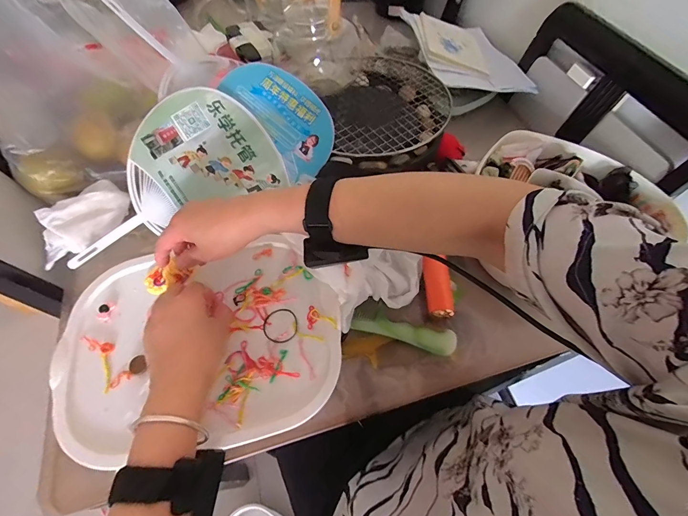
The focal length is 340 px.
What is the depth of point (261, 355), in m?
0.379
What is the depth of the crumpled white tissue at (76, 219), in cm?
47.7
